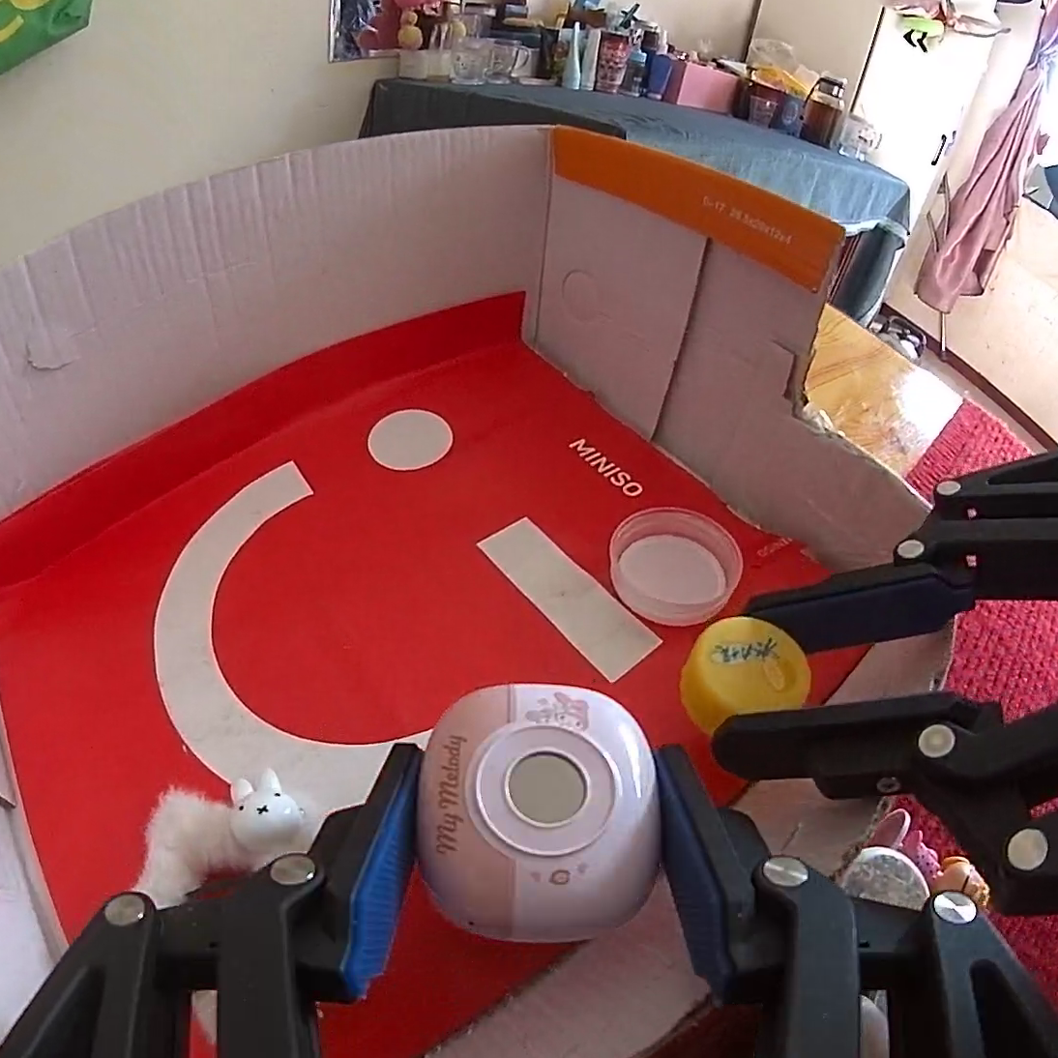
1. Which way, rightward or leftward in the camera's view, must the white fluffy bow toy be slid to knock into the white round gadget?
rightward
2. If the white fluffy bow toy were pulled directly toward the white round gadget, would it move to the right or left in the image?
right
